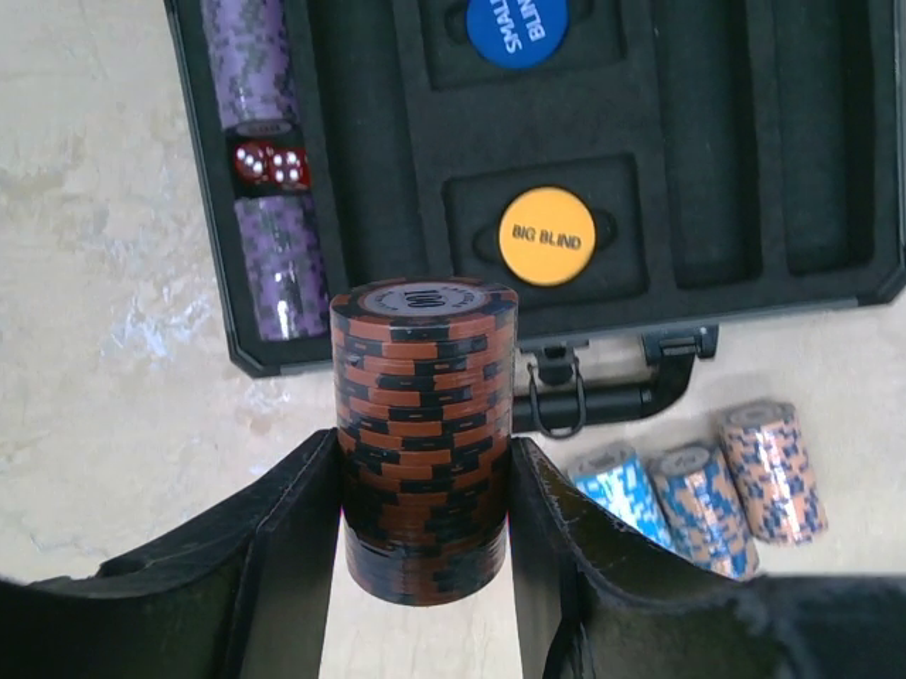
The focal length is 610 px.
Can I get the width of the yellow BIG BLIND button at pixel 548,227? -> 4.7 centimeters
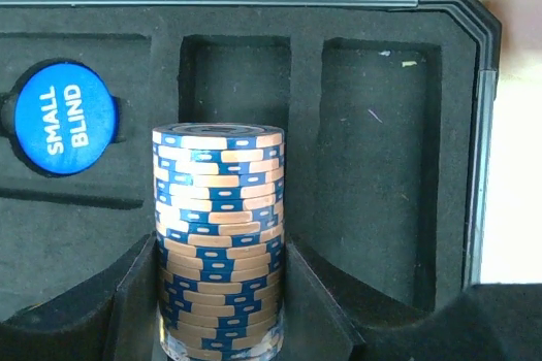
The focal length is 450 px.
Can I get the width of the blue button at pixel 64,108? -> 4.9 centimeters
